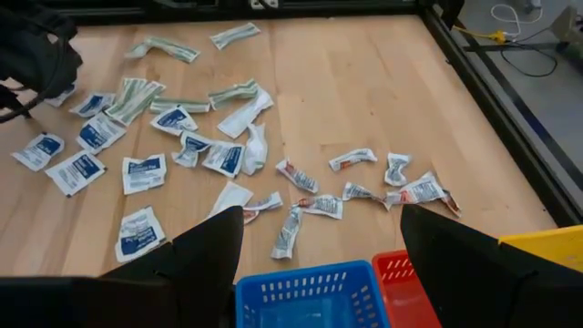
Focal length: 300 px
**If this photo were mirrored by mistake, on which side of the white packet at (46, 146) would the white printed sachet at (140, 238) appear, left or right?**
left

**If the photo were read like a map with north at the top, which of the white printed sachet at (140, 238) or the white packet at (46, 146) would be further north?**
the white packet

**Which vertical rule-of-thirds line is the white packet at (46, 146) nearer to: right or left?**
left

